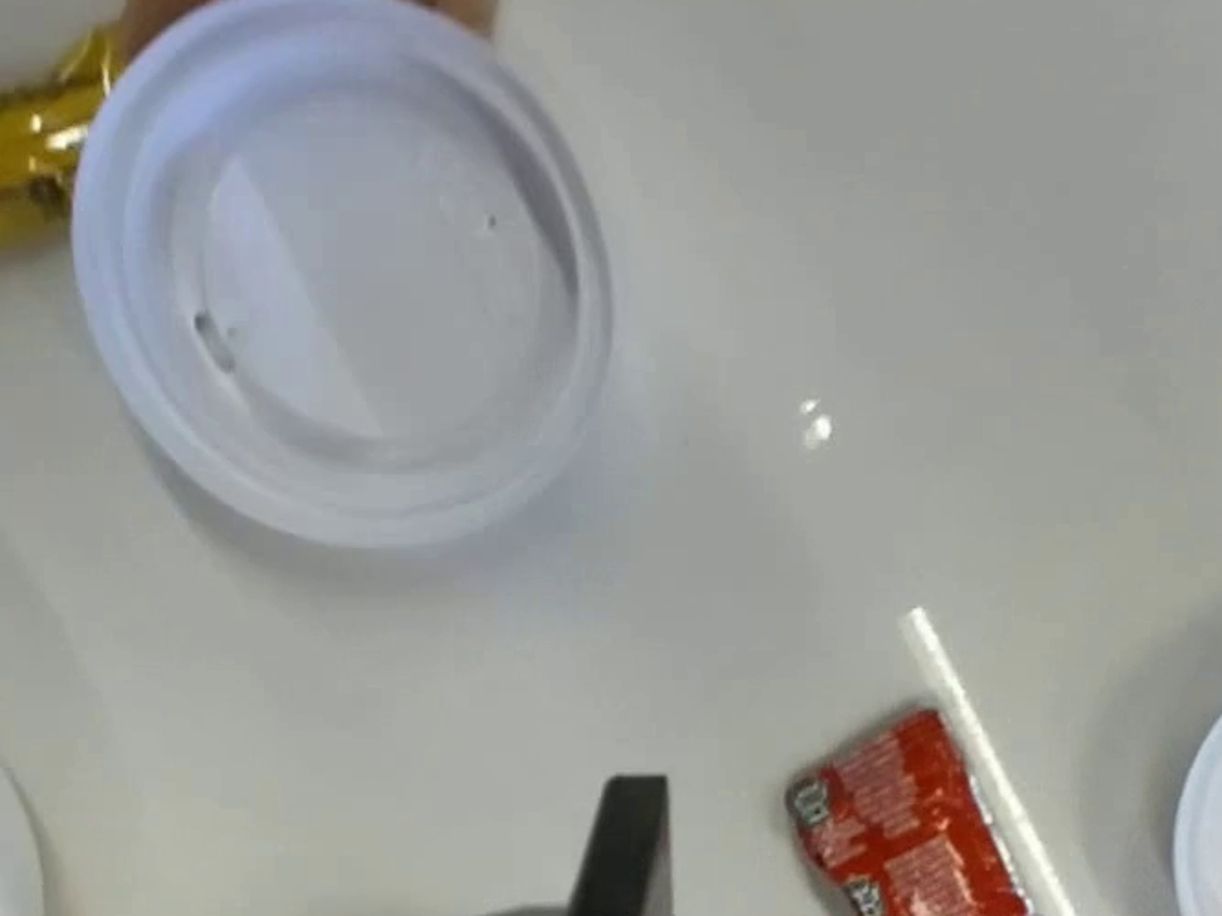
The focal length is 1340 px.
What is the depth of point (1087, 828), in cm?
26.9
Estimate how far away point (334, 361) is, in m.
0.25
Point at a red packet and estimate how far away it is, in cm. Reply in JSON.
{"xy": [894, 834], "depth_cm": 26.2}
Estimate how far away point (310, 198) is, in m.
0.24
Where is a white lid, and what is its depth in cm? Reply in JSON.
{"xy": [341, 257], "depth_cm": 24.3}
